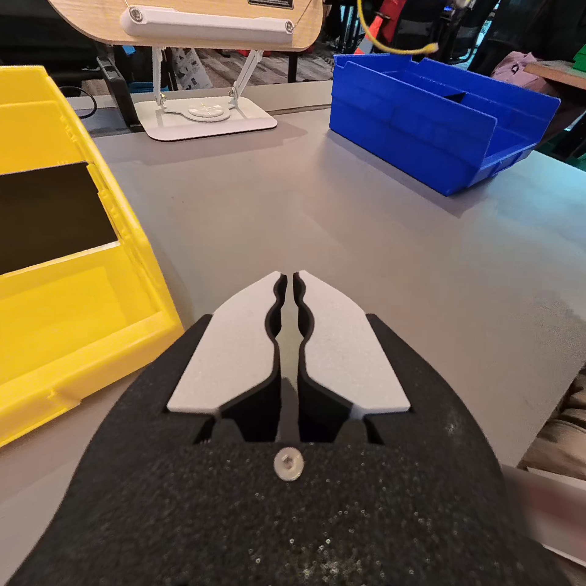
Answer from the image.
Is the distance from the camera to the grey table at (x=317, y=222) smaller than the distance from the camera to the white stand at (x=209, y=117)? yes
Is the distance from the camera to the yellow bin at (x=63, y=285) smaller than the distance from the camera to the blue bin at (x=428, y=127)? yes
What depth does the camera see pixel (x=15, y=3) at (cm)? 100.6 centimeters
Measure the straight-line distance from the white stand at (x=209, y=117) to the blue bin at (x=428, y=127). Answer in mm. 354 millimeters
